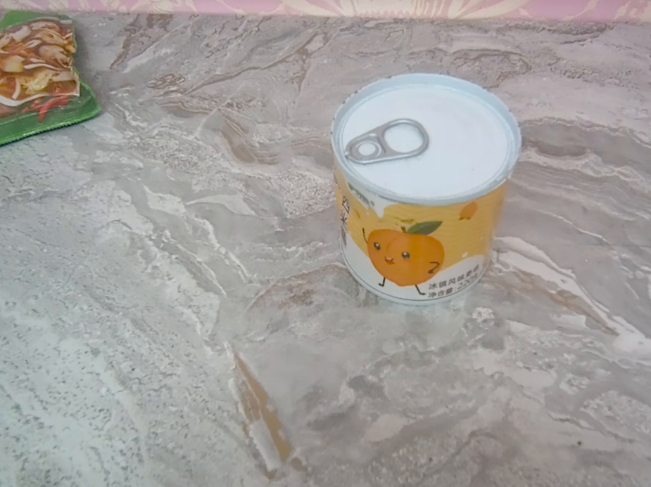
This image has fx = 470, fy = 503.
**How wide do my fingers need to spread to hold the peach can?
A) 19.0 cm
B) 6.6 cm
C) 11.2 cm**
B)

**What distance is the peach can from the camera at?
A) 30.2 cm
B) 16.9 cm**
B)

